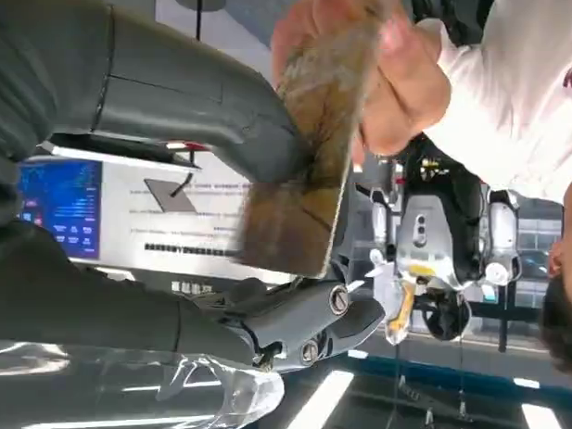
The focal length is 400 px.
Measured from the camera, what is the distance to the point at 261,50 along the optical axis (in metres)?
2.816

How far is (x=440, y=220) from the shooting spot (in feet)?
5.307

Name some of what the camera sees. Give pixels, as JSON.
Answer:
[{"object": "brownish card", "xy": [327, 155]}]

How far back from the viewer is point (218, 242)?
5374mm

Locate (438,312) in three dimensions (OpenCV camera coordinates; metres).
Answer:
(0.678, 0.436, 1.754)

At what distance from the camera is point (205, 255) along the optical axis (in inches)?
214.35

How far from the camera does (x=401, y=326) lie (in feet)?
5.739

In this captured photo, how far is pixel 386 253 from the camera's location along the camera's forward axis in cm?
190.8

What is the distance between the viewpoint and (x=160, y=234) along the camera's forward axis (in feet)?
18.336

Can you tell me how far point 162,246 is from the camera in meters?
5.601
